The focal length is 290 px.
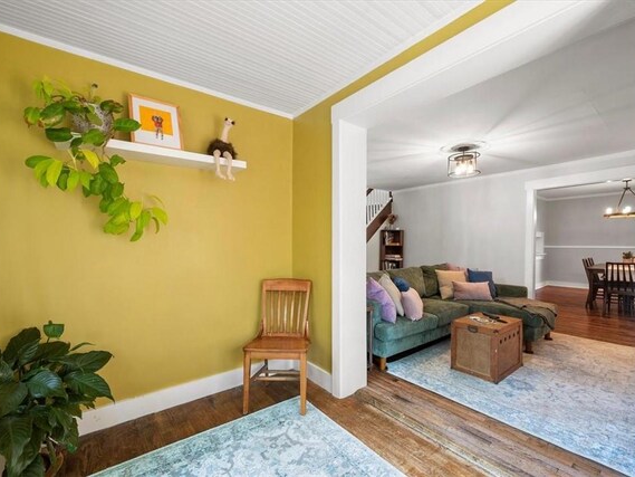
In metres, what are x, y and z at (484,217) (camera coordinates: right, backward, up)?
(3.24, -5.50, 0.41)

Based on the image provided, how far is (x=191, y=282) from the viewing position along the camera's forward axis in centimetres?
237

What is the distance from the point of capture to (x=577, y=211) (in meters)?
7.94

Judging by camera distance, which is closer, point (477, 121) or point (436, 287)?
point (477, 121)

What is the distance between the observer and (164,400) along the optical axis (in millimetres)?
2235

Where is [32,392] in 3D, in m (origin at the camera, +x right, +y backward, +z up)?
(-1.29, -1.33, -0.70)

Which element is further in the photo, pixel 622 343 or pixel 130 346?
pixel 622 343

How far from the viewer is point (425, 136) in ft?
11.4

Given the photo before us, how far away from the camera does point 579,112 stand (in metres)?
2.78

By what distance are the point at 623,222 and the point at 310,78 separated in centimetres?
939

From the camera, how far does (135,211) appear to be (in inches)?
71.3

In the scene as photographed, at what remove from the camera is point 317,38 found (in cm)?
181

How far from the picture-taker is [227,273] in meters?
2.54

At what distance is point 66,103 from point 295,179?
174cm

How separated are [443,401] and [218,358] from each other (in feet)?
6.27

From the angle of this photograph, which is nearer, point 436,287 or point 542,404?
point 542,404

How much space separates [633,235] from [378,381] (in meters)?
8.75

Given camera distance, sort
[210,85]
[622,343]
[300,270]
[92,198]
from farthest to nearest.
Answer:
[622,343] > [300,270] > [210,85] > [92,198]

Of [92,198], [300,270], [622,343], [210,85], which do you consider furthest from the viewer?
[622,343]

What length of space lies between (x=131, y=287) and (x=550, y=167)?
19.6 feet

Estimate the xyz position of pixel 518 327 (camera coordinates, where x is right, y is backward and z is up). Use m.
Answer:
(2.03, -2.87, -0.90)

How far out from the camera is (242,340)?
2634mm

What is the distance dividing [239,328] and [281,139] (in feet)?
6.08
